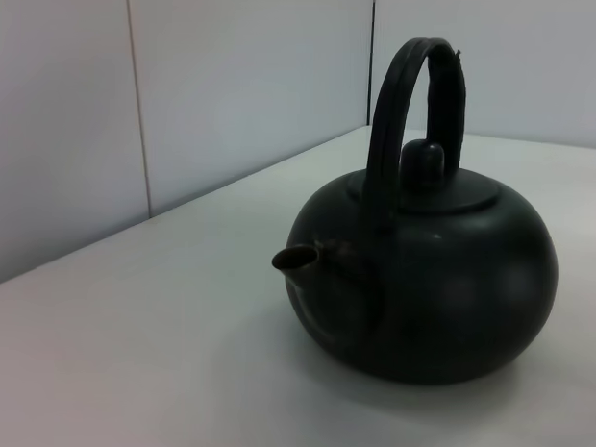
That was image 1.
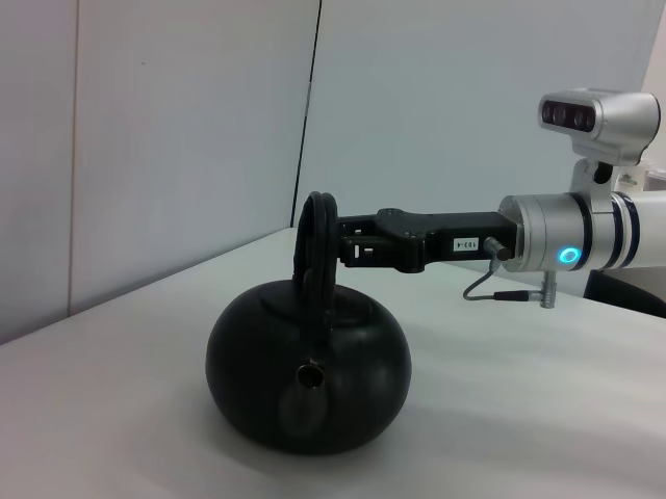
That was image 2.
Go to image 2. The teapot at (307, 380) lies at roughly 361 mm from the camera.
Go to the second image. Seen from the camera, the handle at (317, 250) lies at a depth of 368 mm.
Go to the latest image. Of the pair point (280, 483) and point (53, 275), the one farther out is point (53, 275).
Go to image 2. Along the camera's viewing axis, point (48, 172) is 494 mm out.
